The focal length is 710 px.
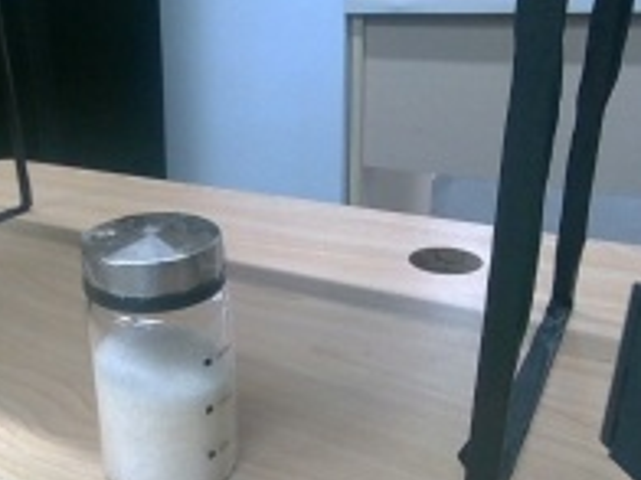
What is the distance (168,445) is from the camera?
0.316 metres

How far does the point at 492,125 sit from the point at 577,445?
150.0cm

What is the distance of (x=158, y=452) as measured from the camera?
316mm

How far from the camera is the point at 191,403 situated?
1.035 feet

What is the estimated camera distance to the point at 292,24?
6.126ft

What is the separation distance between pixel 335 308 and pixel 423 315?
62mm

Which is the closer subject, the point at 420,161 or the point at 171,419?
the point at 171,419

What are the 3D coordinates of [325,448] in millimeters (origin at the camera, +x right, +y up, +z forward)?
(2, -108, 370)

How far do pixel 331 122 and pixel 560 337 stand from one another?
4.865 feet

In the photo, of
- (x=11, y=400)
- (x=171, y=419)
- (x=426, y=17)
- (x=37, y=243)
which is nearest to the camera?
(x=171, y=419)

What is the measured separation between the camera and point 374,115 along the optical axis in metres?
1.927

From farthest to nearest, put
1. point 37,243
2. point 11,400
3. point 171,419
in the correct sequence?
point 37,243, point 11,400, point 171,419

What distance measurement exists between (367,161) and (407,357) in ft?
5.063

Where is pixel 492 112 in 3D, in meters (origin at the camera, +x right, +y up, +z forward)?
(0.398, 0.303, 1.797)

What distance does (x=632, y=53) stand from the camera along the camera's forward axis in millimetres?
1633

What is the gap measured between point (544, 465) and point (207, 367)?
0.173 meters

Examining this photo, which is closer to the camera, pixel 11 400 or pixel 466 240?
pixel 11 400

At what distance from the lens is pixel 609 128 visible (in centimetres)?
170.1

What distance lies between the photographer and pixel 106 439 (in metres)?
0.324

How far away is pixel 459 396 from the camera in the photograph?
422 millimetres

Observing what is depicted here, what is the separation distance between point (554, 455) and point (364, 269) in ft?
0.847

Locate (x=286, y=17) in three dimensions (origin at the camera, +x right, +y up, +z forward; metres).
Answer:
(-0.095, 0.576, 1.868)

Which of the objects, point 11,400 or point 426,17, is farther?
point 426,17
